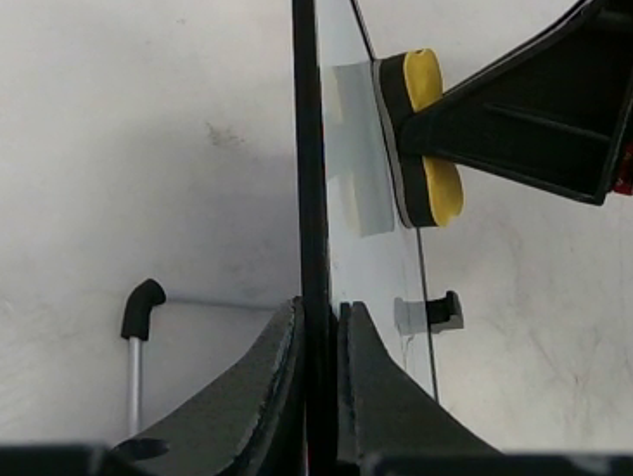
Query: What's the straight distance from the spot at (87,80) over to the spot at (191,411) in cm? Return JSON.
Result: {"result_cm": 25.3}
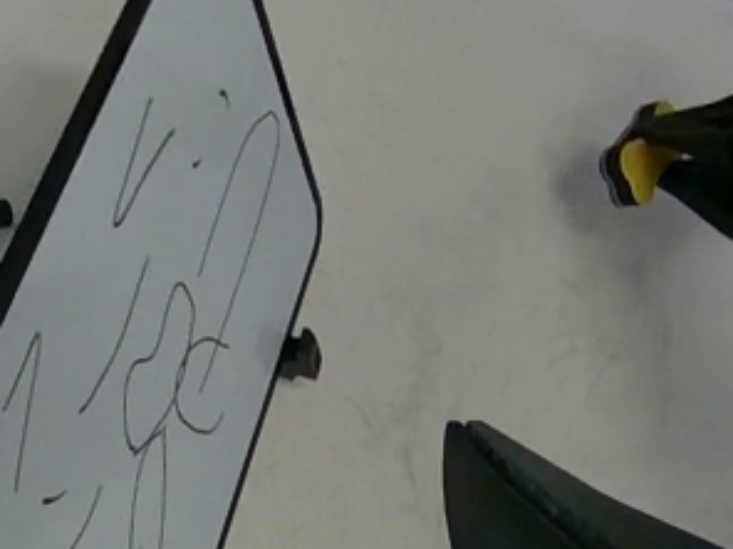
Query: What's the straight distance from the spot at (612,453) over to the spot at (672,513) in cm? Return JSON.
Result: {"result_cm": 7.1}
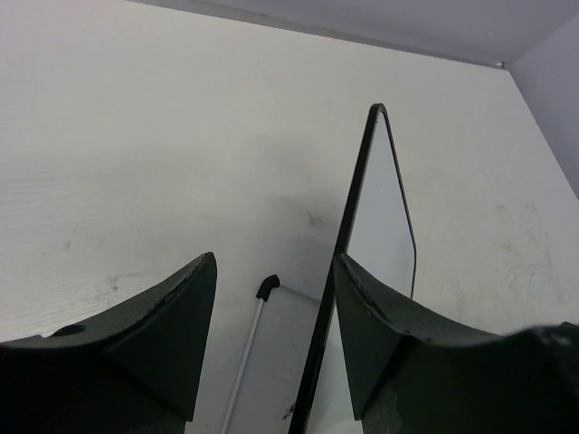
Query: What's the straight distance from the spot at (231,198) over to the spot at (296,63) in cm? Return JSON.
Result: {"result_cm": 21.7}
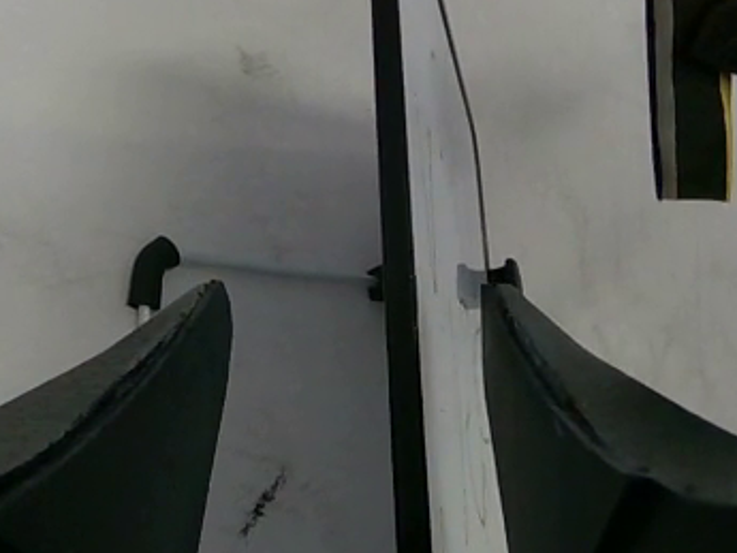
Query: What's the straight distance from the spot at (500,415) over to the spot at (693,39) in cm? Return JSON.
Result: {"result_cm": 10.5}
